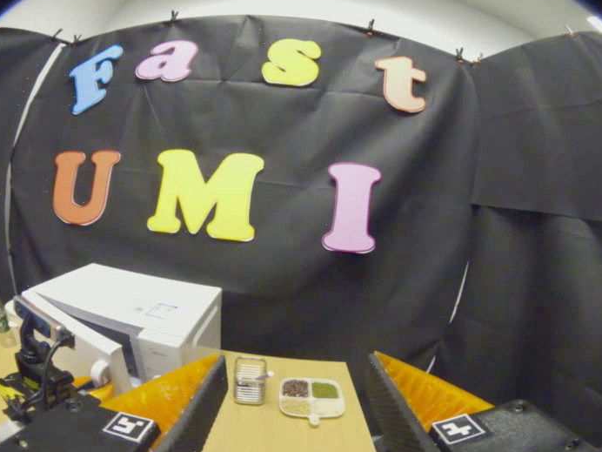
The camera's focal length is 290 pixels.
Query: Along the camera's depth axis, how much farther is the spot at pixel (411, 305) than the spot at pixel (149, 427)? In centimetres, please. Use a full sentence.
Result: The depth offset of the spot at pixel (411, 305) relative to the spot at pixel (149, 427) is 82.7 centimetres.
Query: Along the camera's depth axis, how much farther is the spot at pixel (110, 118) than the spot at pixel (216, 333)? In centimetres, please. Use a full sentence.
Result: The depth offset of the spot at pixel (110, 118) relative to the spot at pixel (216, 333) is 12.7 centimetres.
Query: I want to know how far the spot at pixel (260, 160) is from the camera. In centimetres, please. Use a full sentence.
Result: Seen from the camera, the spot at pixel (260, 160) lies at a depth of 87.7 centimetres.
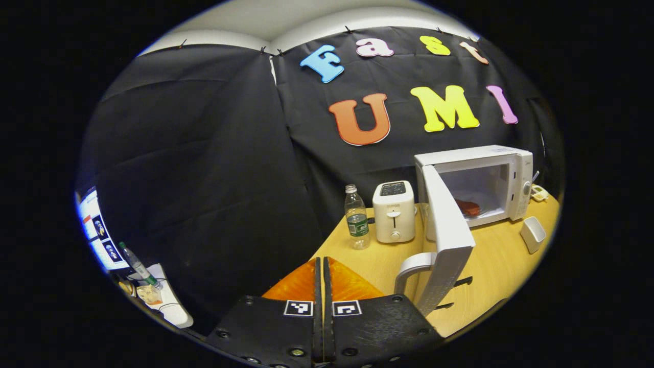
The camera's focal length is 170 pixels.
Query: Along the camera's depth axis, how much farther is the spot at pixel (253, 267) than the spot at pixel (209, 113)? In centimetres, please. Use a full sentence.
Result: The depth offset of the spot at pixel (253, 267) relative to the spot at pixel (209, 113) is 12.7 centimetres.
Query: Along the camera's depth axis, how much farther is the spot at pixel (244, 87) than the spot at pixel (396, 258)? In centimetres, please. Use a full sentence.
Result: The depth offset of the spot at pixel (244, 87) relative to the spot at pixel (396, 258) is 22.4 centimetres.
Query: I want to know how far the spot at pixel (432, 164) is from the camera. In centimetres, please. Use a full sentence.
Result: Seen from the camera, the spot at pixel (432, 164) lies at a depth of 34.2 centimetres.
